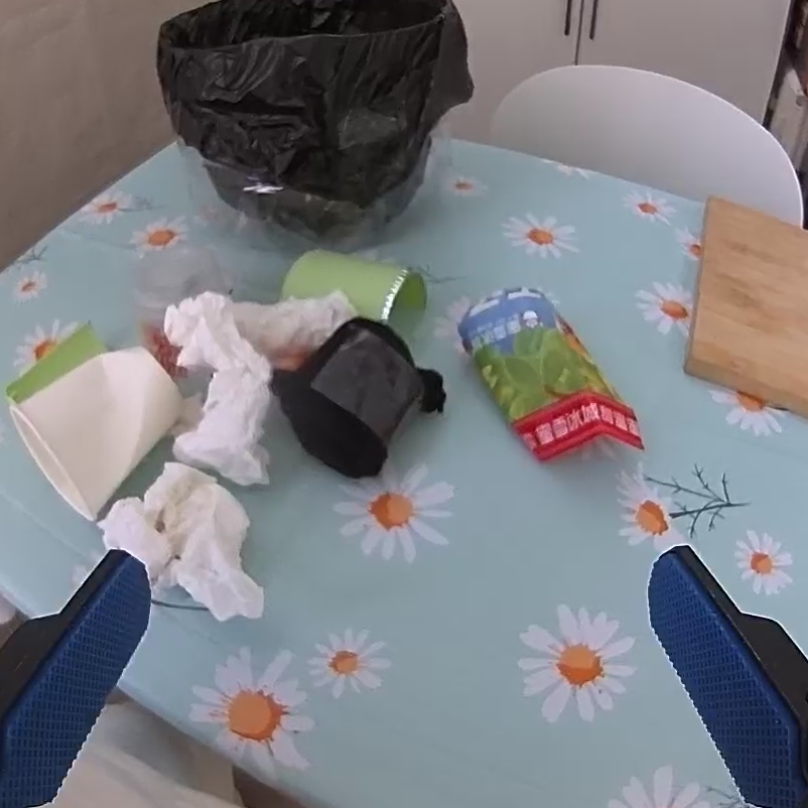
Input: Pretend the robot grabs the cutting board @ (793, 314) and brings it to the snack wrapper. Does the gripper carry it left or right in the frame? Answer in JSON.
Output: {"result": "left"}
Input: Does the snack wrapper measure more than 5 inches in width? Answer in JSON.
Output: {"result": false}
